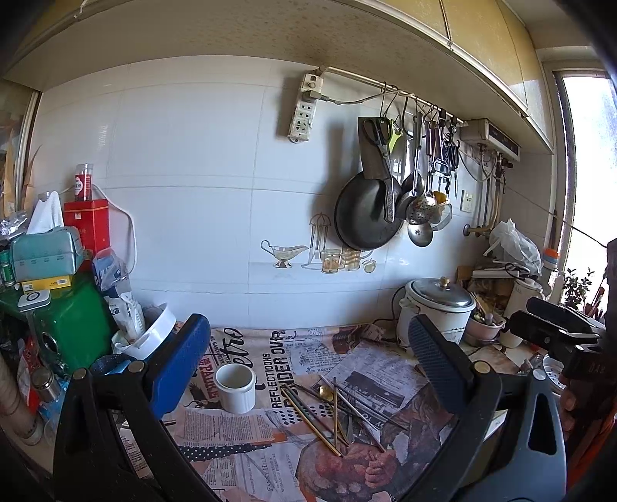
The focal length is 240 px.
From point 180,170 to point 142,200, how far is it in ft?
0.438

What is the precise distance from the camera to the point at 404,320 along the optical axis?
70.2 centimetres

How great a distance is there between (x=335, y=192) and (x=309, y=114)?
0.746 feet

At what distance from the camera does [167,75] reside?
0.427 metres

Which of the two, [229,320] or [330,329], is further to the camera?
[330,329]

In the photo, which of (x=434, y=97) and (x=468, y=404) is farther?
(x=434, y=97)

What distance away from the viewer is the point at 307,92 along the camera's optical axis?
19.55 inches

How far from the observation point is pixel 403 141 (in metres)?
0.663

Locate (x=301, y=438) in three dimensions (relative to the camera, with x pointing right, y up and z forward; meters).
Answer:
(-0.016, -0.389, 0.374)

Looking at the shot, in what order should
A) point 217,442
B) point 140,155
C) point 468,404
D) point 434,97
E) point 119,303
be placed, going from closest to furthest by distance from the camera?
point 468,404 → point 217,442 → point 119,303 → point 140,155 → point 434,97

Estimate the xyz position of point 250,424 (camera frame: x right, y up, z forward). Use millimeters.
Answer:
(-125, -372, 392)

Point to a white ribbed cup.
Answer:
[235, 388]

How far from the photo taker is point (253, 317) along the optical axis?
2.217 feet

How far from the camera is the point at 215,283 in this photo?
0.620 meters

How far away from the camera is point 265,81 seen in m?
0.512

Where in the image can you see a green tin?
[73, 321]

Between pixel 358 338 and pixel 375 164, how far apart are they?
0.566 meters

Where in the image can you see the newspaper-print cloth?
(247,460)

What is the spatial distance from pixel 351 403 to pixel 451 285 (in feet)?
1.639

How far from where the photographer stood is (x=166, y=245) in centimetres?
55.3
